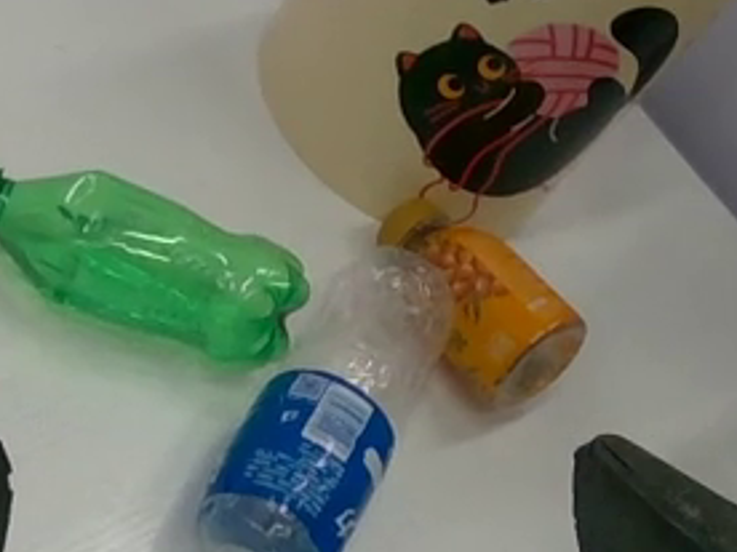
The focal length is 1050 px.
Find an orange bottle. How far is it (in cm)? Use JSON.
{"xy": [516, 337], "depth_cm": 50.8}
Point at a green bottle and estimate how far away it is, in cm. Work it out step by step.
Pixel: (105, 246)
Endpoints: (98, 315), (146, 191)
Apparent size = √((146 − 98)² + (315 − 191)²) = 133 px
Real size ≈ 5.8 cm
Depth = focal length × real size / apparent size = 1050 × 5.8 / 133 = 45.8 cm
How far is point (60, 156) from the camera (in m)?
0.514
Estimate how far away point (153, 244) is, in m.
0.448
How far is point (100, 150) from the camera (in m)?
0.529
